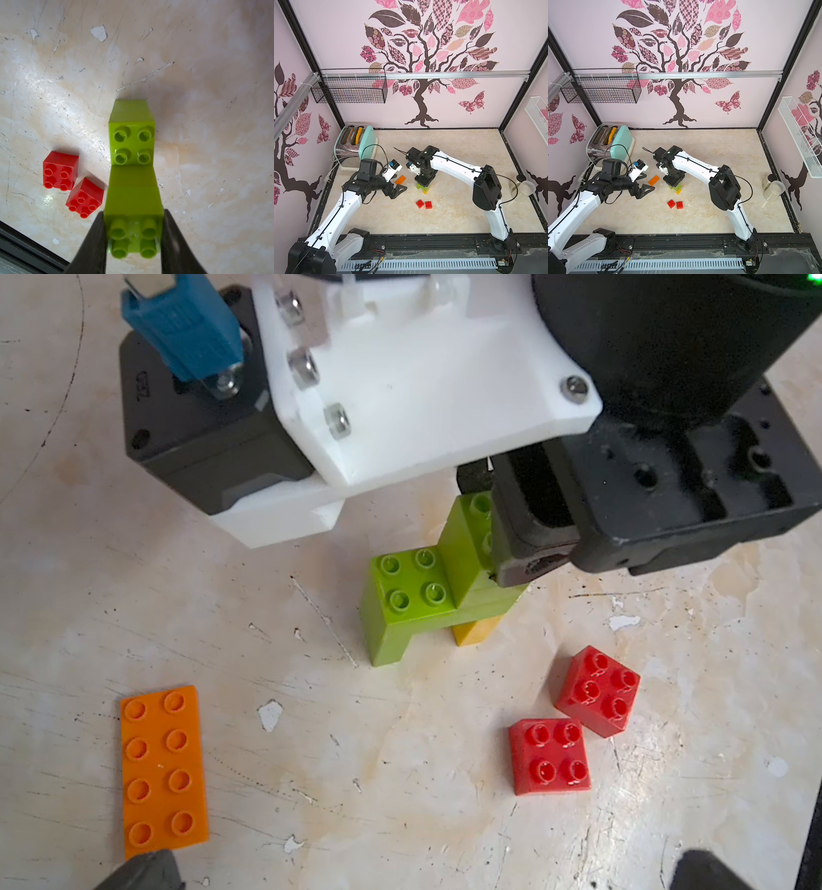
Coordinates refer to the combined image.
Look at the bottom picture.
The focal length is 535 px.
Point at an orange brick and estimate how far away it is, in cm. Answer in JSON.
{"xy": [163, 770], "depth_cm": 23.1}
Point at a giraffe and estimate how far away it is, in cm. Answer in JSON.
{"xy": [406, 593], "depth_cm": 23.1}
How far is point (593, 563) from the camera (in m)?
0.114
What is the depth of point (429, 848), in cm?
24.6
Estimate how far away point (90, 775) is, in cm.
23.3
